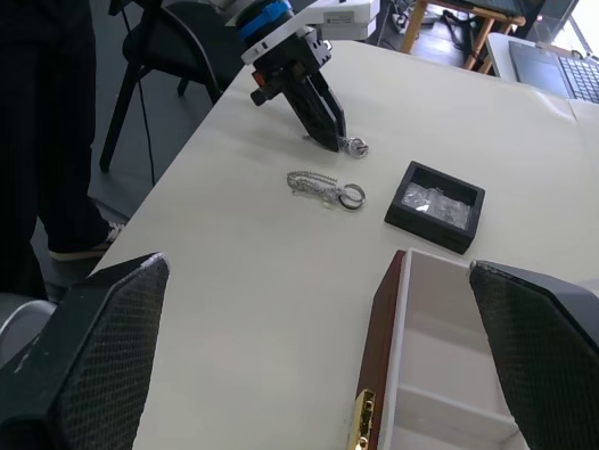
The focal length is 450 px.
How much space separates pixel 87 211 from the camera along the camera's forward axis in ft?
3.55

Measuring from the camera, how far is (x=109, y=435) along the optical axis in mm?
68

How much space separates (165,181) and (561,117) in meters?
0.48

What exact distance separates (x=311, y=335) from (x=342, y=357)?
2.3 centimetres

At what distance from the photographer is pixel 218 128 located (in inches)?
16.32

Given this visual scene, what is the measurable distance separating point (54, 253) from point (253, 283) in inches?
41.50

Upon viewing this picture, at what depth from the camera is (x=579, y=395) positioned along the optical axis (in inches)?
2.67

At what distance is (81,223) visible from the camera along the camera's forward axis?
1.09 m

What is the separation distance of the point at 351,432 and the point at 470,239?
198mm

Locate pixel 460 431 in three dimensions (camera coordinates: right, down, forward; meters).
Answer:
(0.087, 0.112, 0.240)

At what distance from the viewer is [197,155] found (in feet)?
1.26

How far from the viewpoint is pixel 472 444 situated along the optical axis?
23.9 centimetres

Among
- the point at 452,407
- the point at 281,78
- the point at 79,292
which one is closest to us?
the point at 79,292

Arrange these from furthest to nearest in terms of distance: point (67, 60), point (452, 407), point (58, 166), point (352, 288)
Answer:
point (58, 166)
point (67, 60)
point (352, 288)
point (452, 407)

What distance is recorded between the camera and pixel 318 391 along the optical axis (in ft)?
0.83

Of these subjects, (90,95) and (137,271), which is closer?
(137,271)

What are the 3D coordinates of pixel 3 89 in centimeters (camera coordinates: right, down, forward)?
(-41.0, -18.7, 60.4)

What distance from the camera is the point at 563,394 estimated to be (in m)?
0.07

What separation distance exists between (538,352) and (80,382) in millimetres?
74

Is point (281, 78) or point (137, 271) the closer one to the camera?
point (137, 271)

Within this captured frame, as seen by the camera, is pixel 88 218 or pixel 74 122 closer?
pixel 74 122

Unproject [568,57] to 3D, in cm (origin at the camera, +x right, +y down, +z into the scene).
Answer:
(61.3, -38.1, 103.6)

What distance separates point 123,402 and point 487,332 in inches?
2.99
